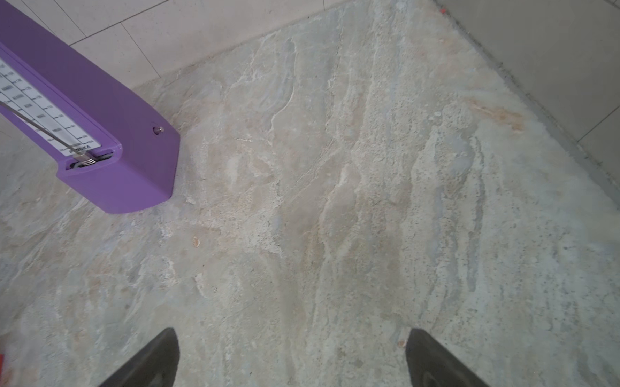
**Question:** Does point (419, 84) appear deeper in the image than point (272, 68)? Reply YES or NO.
**Answer:** NO

**Question:** Does point (393, 319) appear deeper in the image than point (425, 184)? Reply YES or NO.
**Answer:** NO

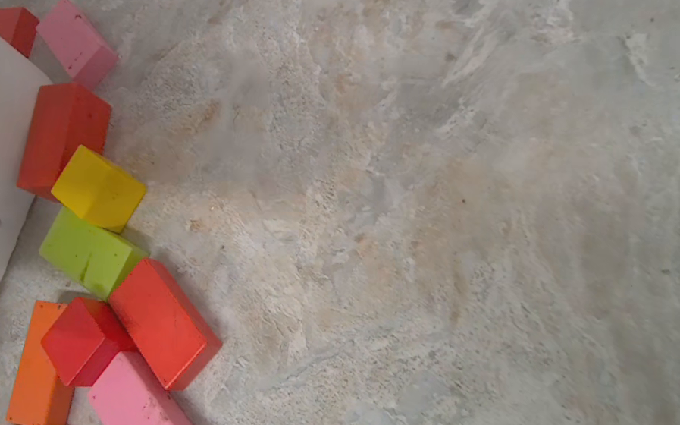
**Question:** Does point (121, 197) appear deeper in the image than point (502, 403)? Reply YES or NO.
**Answer:** YES

**Question:** Does point (6, 379) appear deeper in the image than point (502, 328)? Reply YES or NO.
**Answer:** YES

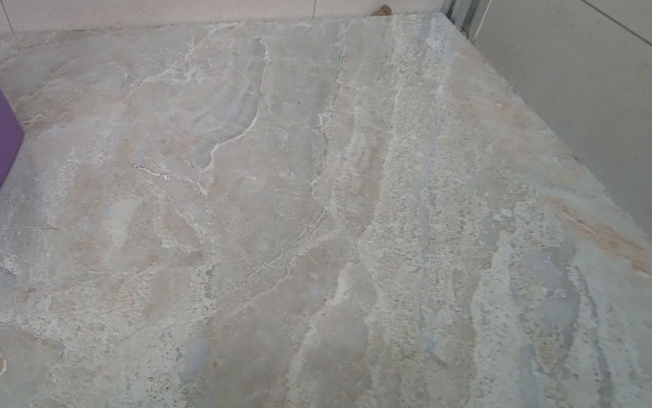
**Question:** Does point (1, 259) appear deeper in the image than point (516, 239)? Reply YES or NO.
**Answer:** NO

**Question:** Does point (564, 275) appear deeper in the image than point (524, 8)? Reply YES or NO.
**Answer:** NO

